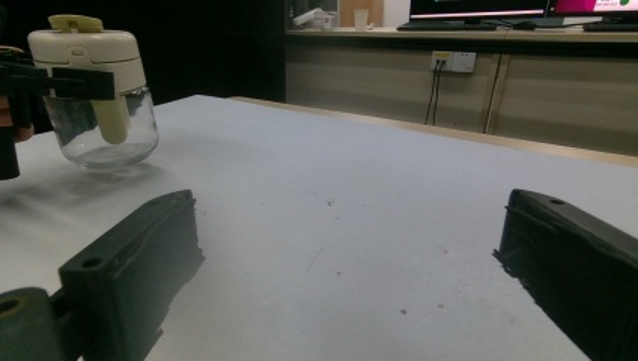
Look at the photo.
Query: What distance separates the spot at (548, 327) from the camera?
Result: Approximately 169 mm.
Query: Of the spot at (221, 330) and the spot at (360, 127), which one is farther from the camera?
Result: The spot at (360, 127).
Query: Give me the depth of the spot at (134, 342).
Result: Approximately 63 mm.
Query: dist the spot at (360, 127) to the spot at (605, 24)?
Result: Approximately 1376 mm.
Query: What's the depth to the spot at (214, 127)?
Result: Approximately 488 mm.
Query: Range to the spot at (605, 24)?
Result: Approximately 1233 mm.
Query: If I'm looking through this camera, how far away is the spot at (48, 217)?
Result: Approximately 280 mm.
Query: What's the length of the vector from the spot at (221, 330) to the spot at (548, 327)?
Result: Approximately 172 mm.
